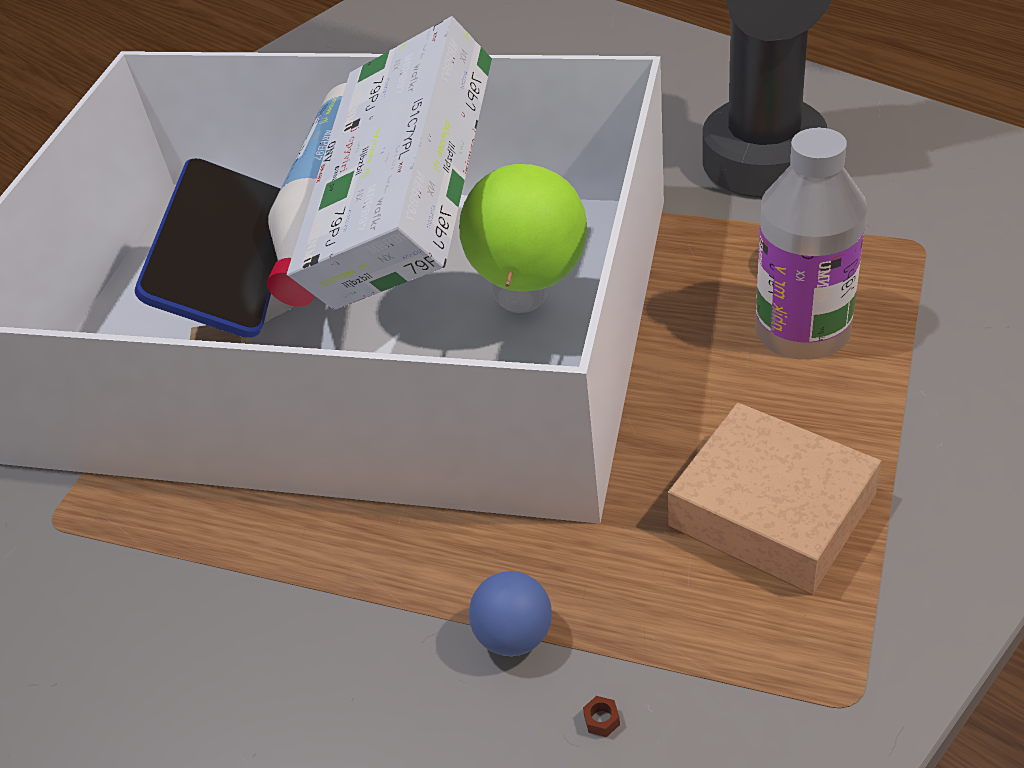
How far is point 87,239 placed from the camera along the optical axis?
836mm

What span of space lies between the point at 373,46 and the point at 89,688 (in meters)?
0.663

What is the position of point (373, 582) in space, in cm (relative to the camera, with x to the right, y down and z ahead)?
(-7.7, 11.0, 65.0)

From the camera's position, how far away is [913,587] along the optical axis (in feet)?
2.002

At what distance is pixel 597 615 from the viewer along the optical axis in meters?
0.619

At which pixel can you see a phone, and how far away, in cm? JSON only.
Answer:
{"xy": [213, 250], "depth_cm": 73.7}

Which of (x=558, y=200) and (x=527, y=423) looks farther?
(x=558, y=200)

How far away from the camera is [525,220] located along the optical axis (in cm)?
69.0

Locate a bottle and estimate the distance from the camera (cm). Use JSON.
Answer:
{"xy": [810, 250], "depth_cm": 67.2}

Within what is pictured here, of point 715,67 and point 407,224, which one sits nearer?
point 407,224

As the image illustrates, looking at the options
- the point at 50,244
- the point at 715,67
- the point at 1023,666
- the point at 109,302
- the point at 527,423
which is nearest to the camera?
the point at 527,423

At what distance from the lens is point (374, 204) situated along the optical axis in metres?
0.656

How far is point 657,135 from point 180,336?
35.6 cm

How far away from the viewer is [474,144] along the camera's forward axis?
2.809ft

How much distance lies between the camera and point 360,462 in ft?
2.189

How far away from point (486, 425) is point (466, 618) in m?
0.104

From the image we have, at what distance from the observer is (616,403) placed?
691 millimetres

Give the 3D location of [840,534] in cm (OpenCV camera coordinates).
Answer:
(17.3, 7.9, 61.4)

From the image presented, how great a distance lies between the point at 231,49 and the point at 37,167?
1815 millimetres
